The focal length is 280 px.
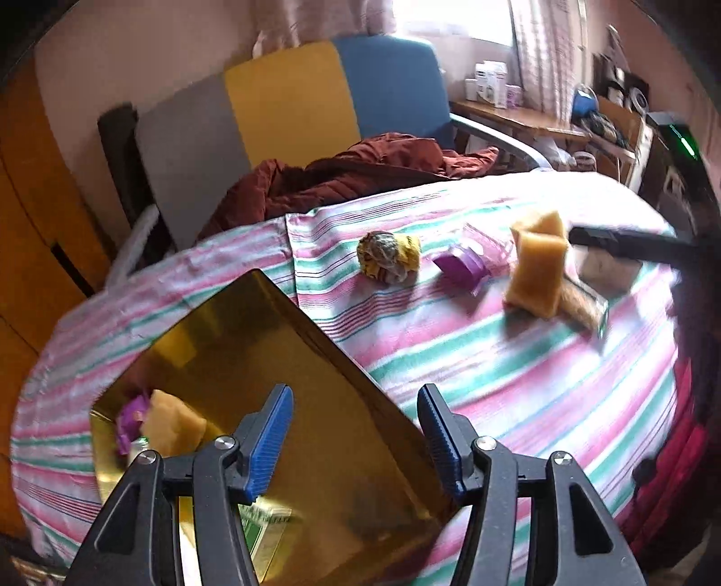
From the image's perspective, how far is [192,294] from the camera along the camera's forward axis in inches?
13.47

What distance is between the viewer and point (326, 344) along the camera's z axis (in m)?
0.218

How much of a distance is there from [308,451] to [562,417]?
216 millimetres

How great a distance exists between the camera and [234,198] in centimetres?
49.6

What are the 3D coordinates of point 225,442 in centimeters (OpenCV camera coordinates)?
(-4.0, 4.0, 7.3)

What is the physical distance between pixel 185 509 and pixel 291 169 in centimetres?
60.0

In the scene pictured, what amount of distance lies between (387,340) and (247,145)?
0.817 metres

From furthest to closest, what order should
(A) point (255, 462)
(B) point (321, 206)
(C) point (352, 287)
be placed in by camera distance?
(B) point (321, 206)
(C) point (352, 287)
(A) point (255, 462)

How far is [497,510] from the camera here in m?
0.047

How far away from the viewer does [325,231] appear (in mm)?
381

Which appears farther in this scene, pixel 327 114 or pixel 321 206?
pixel 327 114

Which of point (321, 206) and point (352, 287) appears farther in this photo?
point (321, 206)

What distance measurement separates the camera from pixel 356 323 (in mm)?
272

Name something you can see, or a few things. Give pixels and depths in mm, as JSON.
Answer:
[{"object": "green box", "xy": [266, 528], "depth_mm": 131}, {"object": "gold tin", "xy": [271, 361], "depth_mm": 257}]

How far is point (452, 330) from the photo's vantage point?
24.8 cm

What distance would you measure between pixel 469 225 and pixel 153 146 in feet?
3.246

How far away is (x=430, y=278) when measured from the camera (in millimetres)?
293

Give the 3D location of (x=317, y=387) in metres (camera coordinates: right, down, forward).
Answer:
(-0.032, 0.064, 0.233)
